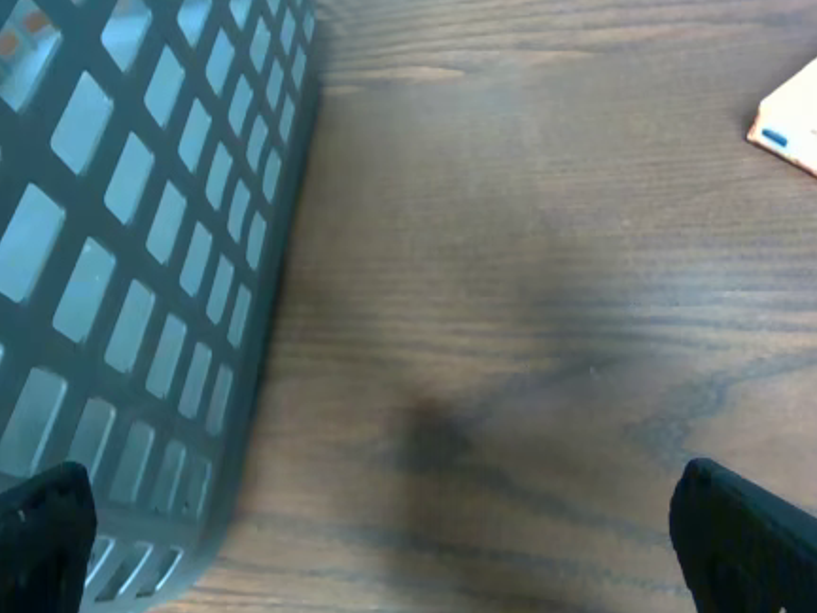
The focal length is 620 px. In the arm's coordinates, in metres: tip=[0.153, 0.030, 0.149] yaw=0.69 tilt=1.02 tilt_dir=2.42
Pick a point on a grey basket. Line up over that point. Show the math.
Grey basket: at (44, 87)
Going straight down, the gripper lands at: (482, 582)
Offset right in the image ≈ -0.072 m
Offset up in the image ≈ 0.084 m
Image right, in the arm's axes = (cos(yaw), sin(yaw)) = (cos(0.69), sin(0.69)) = (0.771, 0.637)
Image up, in the arm's axes = (-sin(yaw), cos(yaw)) = (-0.637, 0.771)
Move = offset right × image right + offset up × image up = -0.072 × (0.771, 0.637) + 0.084 × (-0.637, 0.771) = (-0.109, 0.019) m
New position = tip + move = (0.153, 0.030) + (-0.109, 0.019) = (0.044, 0.049) m
Distance to move = √((-0.109)² + 0.019²) = 0.111 m
Already lined up (within 0.02 m)? 0.111 ≥ 0.02, so no
